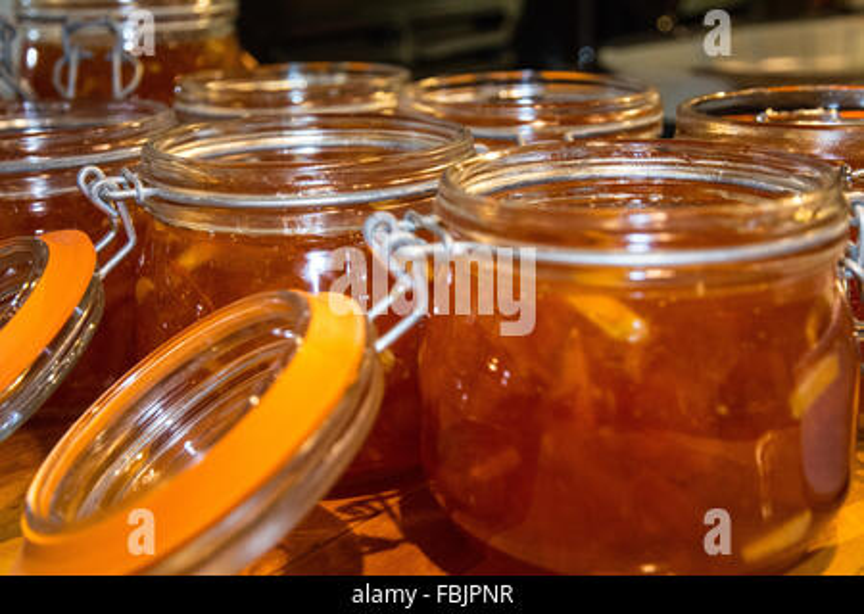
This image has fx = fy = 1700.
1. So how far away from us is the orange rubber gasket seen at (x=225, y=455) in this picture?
Approx. 15.1 in.
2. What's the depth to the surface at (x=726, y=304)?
Approx. 15.8 in.
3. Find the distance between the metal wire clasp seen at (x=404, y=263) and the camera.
Approx. 17.7 in.
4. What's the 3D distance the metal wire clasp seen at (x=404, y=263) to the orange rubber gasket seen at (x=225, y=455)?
Approx. 3.5 in.
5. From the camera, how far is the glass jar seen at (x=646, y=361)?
Approx. 15.8 in.
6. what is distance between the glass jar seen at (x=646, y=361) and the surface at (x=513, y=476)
Approx. 1.8 in.
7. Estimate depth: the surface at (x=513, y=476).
Approx. 16.4 in.
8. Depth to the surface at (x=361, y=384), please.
Approx. 15.7 in.
